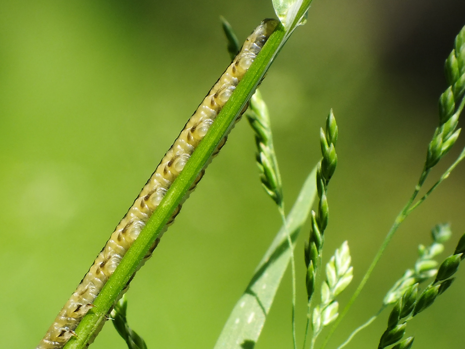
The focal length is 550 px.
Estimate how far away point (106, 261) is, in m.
0.037
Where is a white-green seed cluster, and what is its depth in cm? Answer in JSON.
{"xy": [333, 288], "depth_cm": 3.2}
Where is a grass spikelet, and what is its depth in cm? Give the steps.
Pixel: (321, 197)
Edges: (308, 298), (332, 111)
Size in the image = sqrt((332 - 308)**2 + (298 - 111)**2) = 189 px
Physical size ~ 1.0 cm
Depth = focal length * physical size / size in the image = 550 * 1.0 / 189 = 2.9 cm
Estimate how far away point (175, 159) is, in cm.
3.7
